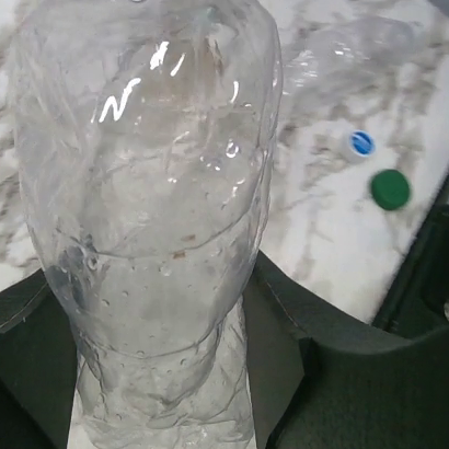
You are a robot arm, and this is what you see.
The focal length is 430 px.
open gripper how much for the green cap near (390, 188)? A rough figure will do.
4 centimeters wide.
What's the depth to the white-and-blue cap near (359, 142)? A rough figure will do.
The white-and-blue cap near (359, 142) sits about 42 centimeters away.
How far away from the viewer does the green cap near (390, 188) sit? A rough figure will do.
42 centimeters, roughly.
